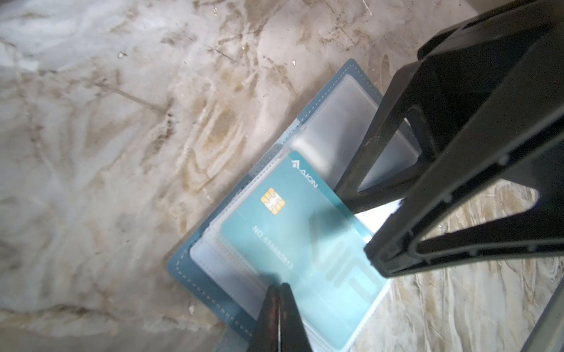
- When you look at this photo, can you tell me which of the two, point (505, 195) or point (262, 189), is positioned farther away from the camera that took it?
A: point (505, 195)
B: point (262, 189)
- A: point (505, 195)
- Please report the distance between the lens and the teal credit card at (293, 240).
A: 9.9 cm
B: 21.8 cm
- A: 9.9 cm
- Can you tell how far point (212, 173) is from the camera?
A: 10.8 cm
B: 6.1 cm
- A: 10.8 cm
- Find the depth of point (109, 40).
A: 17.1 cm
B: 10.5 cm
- B: 10.5 cm
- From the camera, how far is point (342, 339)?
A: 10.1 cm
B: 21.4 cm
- A: 10.1 cm
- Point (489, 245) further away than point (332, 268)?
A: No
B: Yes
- A: No
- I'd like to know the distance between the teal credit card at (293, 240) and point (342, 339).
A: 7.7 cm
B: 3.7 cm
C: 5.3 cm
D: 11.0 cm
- C: 5.3 cm
